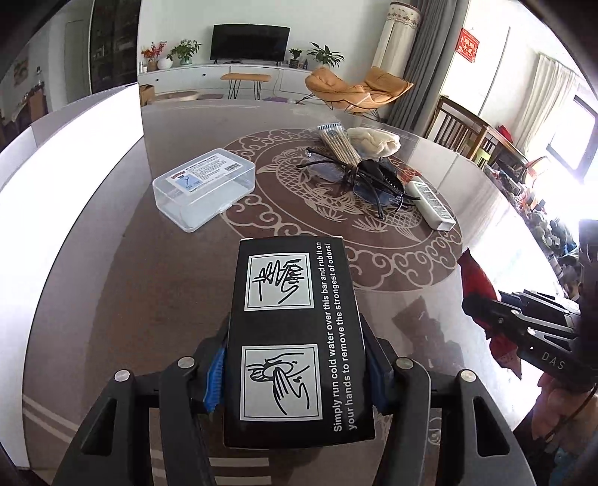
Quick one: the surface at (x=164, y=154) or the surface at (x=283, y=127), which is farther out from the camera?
Farther: the surface at (x=283, y=127)

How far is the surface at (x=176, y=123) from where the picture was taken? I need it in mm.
Looks like 334mm.

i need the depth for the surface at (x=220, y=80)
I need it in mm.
Maybe 1984mm.

